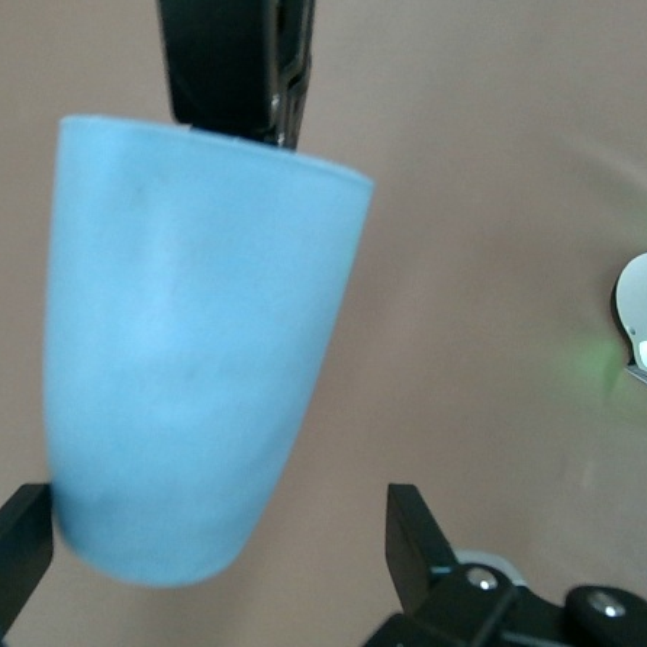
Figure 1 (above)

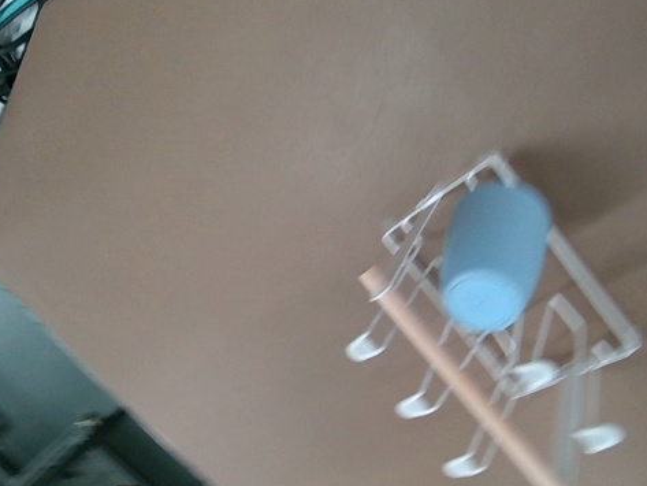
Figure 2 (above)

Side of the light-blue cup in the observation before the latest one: left.
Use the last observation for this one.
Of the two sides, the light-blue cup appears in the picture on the right.
